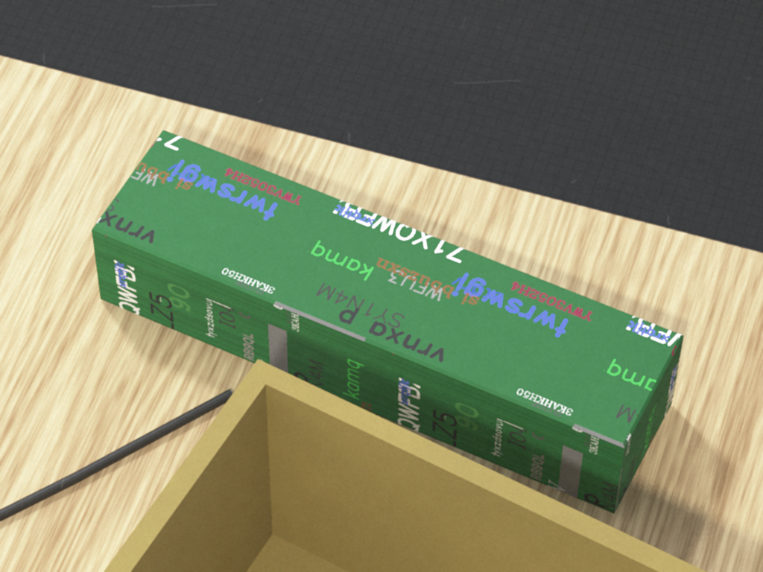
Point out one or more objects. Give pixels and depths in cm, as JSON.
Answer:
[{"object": "box", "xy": [388, 318], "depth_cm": 78.9}]

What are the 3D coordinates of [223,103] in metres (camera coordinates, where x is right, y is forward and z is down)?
(-0.116, 1.928, -0.134)

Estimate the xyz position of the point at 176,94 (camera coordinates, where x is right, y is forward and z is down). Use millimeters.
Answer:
(-151, 1933, -141)

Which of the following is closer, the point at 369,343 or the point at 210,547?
the point at 210,547

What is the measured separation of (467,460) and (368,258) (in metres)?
0.114

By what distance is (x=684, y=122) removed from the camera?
1.921 meters

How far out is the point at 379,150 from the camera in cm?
190.3

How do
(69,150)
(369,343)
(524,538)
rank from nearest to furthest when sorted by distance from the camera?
(524,538) < (369,343) < (69,150)

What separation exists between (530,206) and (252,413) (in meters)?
0.176

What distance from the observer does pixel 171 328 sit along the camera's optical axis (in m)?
0.831

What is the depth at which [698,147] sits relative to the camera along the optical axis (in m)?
1.907

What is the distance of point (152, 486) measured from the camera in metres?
0.797

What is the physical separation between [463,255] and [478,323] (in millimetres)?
26

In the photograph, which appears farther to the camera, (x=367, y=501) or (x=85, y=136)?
(x=85, y=136)

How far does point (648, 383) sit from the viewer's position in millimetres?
776

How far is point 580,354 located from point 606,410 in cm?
2.1

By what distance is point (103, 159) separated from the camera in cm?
87.4

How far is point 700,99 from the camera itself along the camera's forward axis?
1.935 m
